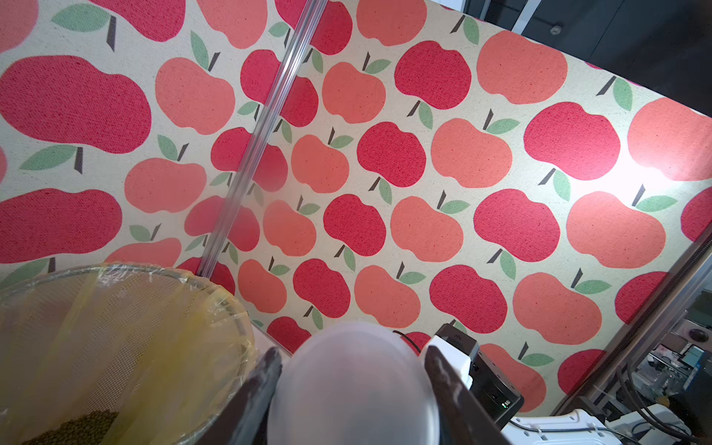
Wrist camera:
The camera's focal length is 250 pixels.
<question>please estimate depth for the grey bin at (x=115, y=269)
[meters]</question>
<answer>approximately 0.314m</answer>
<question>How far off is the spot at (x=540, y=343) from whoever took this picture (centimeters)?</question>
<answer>approximately 59.3cm</answer>
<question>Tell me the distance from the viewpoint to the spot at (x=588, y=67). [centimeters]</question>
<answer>approximately 53.1cm</answer>
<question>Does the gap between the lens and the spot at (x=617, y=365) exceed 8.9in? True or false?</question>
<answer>true</answer>
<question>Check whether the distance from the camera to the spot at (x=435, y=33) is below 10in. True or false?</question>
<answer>false</answer>
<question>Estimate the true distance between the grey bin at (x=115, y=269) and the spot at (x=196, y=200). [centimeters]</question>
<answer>approximately 40.5cm</answer>
